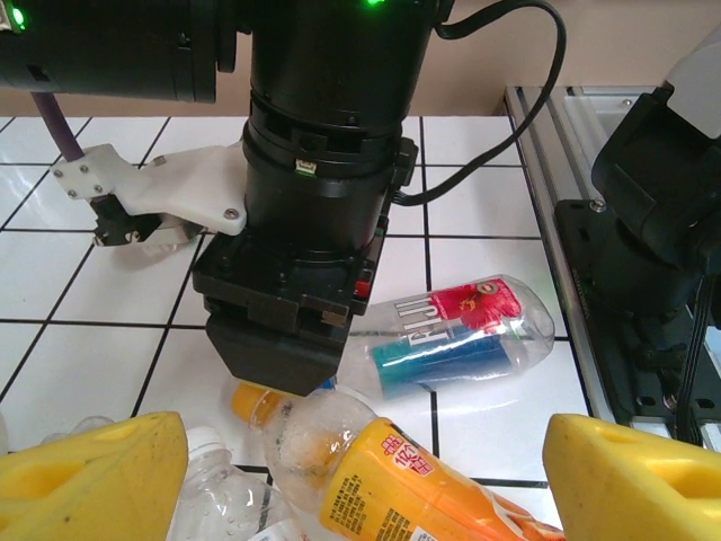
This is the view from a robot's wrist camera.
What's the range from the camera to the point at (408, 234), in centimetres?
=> 39.2 centimetres.
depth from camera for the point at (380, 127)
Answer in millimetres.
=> 145 millimetres.
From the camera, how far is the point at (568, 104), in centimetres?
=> 51.0 centimetres.
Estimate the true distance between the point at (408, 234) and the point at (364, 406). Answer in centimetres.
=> 18.1 centimetres.
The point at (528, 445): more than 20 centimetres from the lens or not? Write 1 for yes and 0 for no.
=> 1
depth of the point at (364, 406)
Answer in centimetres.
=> 25.4 centimetres.
